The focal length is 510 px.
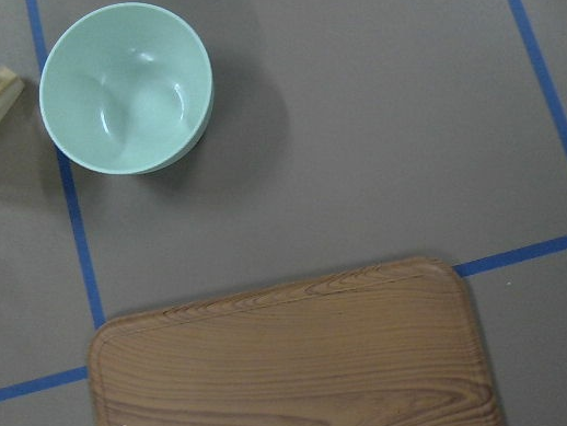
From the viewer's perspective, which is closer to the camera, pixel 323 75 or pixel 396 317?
pixel 396 317

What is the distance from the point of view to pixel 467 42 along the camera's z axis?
412 millimetres

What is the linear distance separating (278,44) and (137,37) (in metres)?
0.12

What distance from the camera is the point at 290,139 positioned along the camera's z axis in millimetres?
422

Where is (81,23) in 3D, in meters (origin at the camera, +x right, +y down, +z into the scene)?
(-0.157, -0.147, 0.401)

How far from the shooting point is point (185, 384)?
0.40 metres

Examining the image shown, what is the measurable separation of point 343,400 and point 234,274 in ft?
0.42

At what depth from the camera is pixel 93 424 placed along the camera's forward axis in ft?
1.35

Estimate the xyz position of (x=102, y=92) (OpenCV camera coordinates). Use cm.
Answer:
(-15.2, -10.1, 43.1)

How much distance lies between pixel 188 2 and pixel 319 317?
0.29 meters

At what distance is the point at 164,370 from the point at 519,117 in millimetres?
343

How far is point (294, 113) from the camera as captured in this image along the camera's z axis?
0.42 metres

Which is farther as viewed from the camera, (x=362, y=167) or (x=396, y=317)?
(x=362, y=167)

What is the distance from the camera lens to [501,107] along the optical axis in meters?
0.40

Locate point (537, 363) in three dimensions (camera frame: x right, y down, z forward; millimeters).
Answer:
(189, 111, 372)

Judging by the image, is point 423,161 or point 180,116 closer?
point 423,161

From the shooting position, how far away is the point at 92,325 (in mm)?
424

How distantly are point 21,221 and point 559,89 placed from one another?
459mm

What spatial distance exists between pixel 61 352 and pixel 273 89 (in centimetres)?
28.0

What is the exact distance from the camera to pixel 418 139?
40.7 cm

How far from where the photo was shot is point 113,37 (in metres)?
0.41
